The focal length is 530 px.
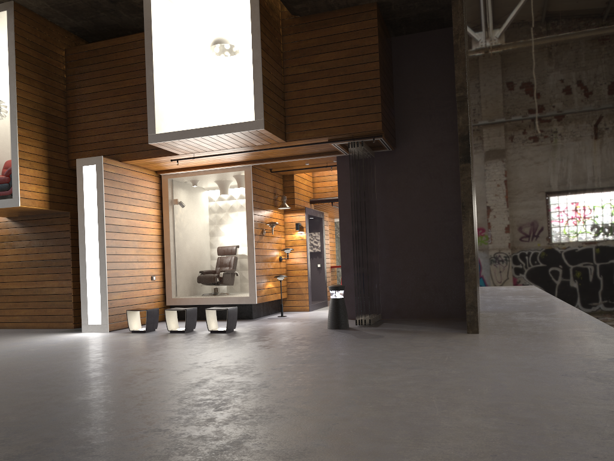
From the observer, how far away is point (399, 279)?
9.55 metres

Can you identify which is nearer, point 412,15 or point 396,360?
point 396,360

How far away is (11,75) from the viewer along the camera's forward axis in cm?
908

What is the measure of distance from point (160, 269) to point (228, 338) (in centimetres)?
364

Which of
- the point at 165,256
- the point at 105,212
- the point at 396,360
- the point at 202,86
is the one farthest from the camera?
the point at 165,256

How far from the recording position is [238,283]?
12.2 meters

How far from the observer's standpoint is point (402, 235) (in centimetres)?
954

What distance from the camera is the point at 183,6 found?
9.31 metres

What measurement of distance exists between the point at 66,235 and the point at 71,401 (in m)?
6.61

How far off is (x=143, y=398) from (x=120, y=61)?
7.53 meters

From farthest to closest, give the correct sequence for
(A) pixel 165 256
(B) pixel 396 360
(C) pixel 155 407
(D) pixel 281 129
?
1. (A) pixel 165 256
2. (D) pixel 281 129
3. (B) pixel 396 360
4. (C) pixel 155 407

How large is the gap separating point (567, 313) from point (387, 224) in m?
3.49

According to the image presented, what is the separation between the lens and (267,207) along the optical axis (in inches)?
433

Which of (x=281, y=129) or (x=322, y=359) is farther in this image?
(x=281, y=129)

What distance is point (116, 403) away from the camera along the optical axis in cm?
416

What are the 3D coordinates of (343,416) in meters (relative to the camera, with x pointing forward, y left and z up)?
(3.55, -0.24, -1.07)

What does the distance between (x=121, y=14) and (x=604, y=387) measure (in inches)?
381

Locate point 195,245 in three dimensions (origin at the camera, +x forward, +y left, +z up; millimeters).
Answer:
(11842, 2480, 265)

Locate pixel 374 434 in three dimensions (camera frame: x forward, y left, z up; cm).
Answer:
(316, -40, -105)

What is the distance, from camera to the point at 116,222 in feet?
31.4

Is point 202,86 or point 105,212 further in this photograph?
point 202,86

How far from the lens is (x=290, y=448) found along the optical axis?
2982 millimetres

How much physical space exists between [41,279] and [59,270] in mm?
474
